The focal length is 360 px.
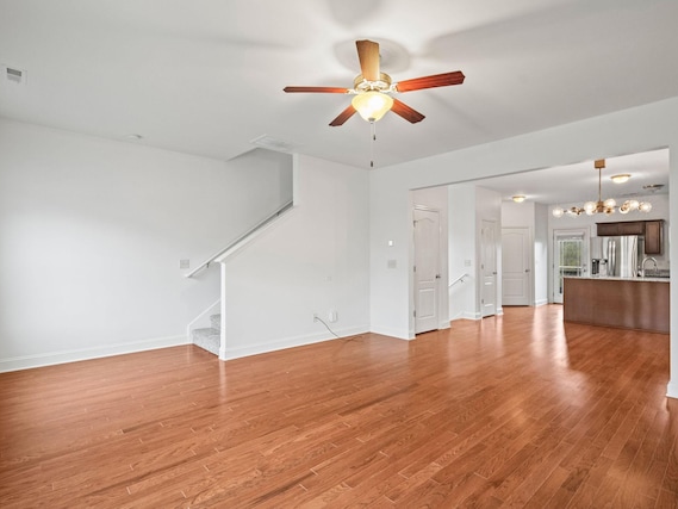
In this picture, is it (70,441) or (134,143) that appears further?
(134,143)

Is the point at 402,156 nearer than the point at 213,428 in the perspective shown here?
No

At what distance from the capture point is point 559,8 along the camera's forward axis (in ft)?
7.31

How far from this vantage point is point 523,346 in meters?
5.42

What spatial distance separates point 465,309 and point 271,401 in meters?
5.74

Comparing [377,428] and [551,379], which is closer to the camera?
[377,428]

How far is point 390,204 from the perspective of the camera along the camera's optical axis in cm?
627

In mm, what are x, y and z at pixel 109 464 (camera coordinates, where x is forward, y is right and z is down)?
(2453, -1536, 1405)

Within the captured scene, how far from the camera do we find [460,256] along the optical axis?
8.12m

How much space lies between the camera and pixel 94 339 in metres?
4.89

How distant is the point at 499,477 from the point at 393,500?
72cm

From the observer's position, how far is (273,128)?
443 centimetres

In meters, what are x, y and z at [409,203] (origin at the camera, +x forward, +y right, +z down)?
(5.98, 1.19, -0.86)

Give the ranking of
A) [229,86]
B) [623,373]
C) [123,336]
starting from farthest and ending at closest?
[123,336]
[623,373]
[229,86]

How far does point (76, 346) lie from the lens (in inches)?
188

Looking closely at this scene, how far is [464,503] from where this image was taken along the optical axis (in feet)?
6.50

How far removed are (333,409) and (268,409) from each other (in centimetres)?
59

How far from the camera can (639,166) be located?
610 cm

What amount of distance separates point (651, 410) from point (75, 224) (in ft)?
21.9

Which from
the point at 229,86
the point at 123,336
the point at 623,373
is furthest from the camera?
the point at 123,336

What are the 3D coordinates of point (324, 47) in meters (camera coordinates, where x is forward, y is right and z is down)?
(2.67, -0.10, -1.55)

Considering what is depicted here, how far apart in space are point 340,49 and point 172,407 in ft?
11.2

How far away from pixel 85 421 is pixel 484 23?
437cm
